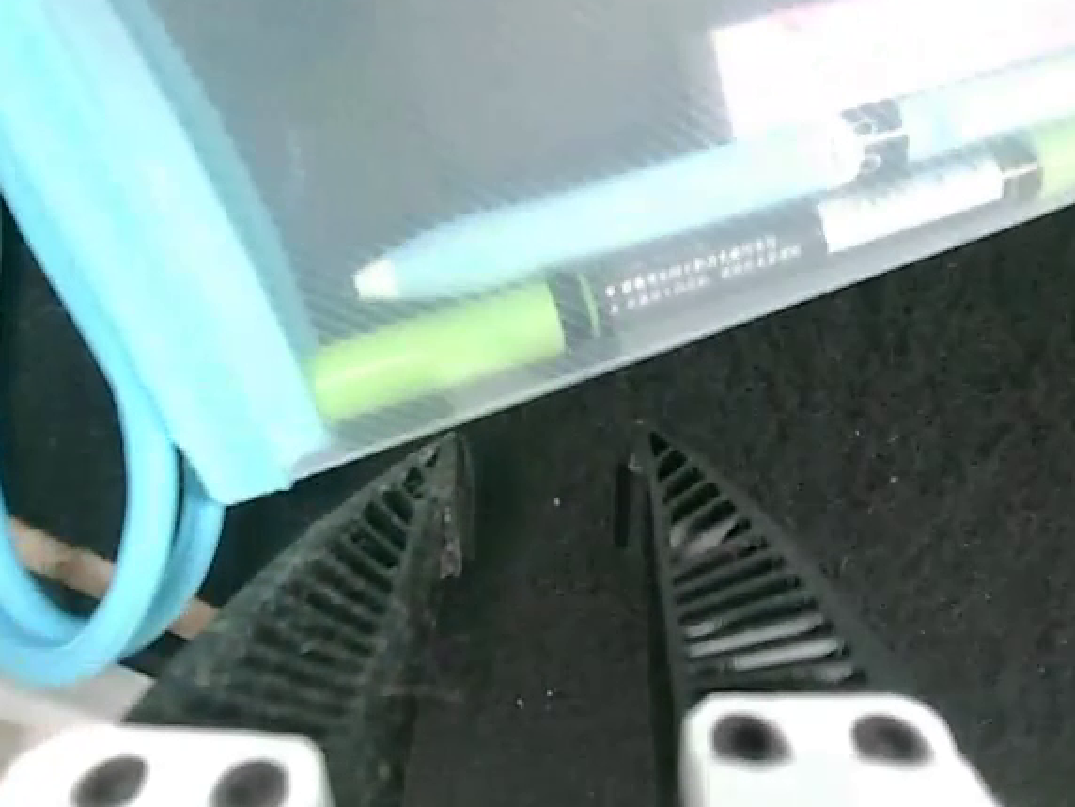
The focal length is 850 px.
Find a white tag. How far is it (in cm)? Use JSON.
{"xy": [863, 217], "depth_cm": 15.1}
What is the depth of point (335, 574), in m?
0.102
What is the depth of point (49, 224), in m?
0.110
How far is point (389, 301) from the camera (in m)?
0.137
